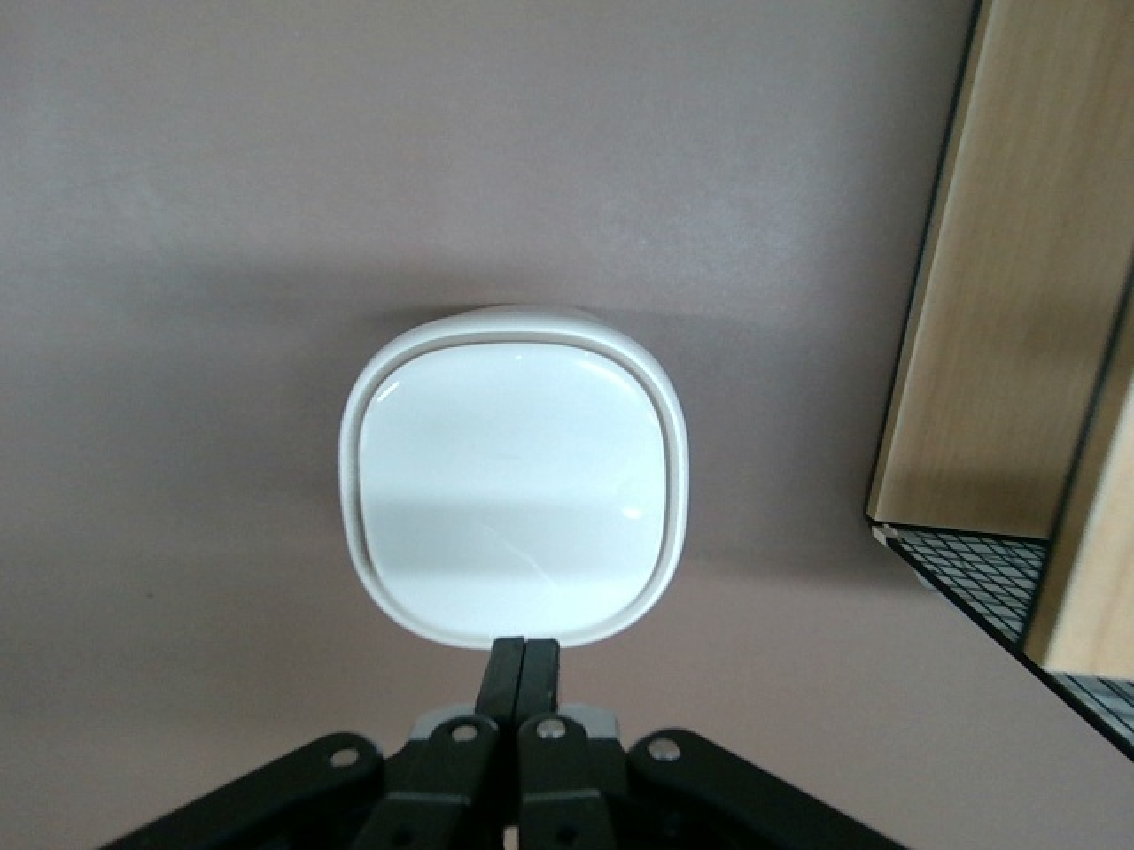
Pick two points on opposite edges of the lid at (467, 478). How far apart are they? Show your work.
True size ~ 13.0 cm
Opposite edges: (341, 478), (686, 478)
Apparent size = 686 - 341 = 345 px
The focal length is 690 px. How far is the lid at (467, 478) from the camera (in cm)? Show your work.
Depth = focal length * true size / apparent size = 690 * 13.0 / 345 = 26.0 cm
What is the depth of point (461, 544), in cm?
26.0
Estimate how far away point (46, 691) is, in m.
0.43
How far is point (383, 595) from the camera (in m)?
0.27
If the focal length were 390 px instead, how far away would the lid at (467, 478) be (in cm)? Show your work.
Depth = focal length * true size / apparent size = 390 * 13.0 / 345 = 14.7 cm
